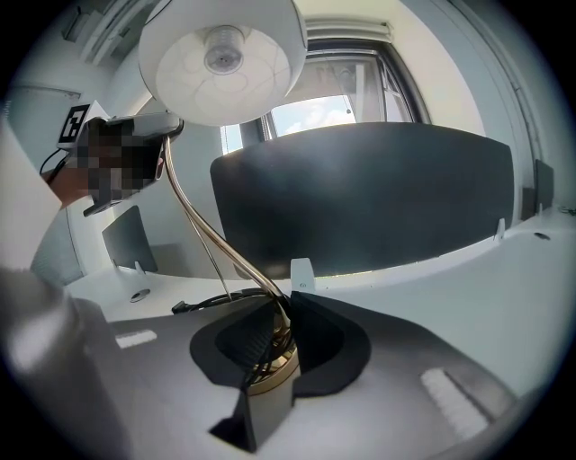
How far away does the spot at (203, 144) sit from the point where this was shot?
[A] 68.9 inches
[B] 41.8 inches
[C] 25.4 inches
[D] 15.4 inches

[D]

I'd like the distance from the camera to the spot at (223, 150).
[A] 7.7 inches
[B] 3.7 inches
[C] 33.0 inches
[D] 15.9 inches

[D]

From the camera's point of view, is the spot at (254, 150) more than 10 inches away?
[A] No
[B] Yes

[A]

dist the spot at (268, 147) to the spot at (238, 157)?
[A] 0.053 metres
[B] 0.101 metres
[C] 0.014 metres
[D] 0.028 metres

[A]

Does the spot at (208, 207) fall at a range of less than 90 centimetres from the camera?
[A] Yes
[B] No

[A]

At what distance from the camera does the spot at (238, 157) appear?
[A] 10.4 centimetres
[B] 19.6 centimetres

[B]

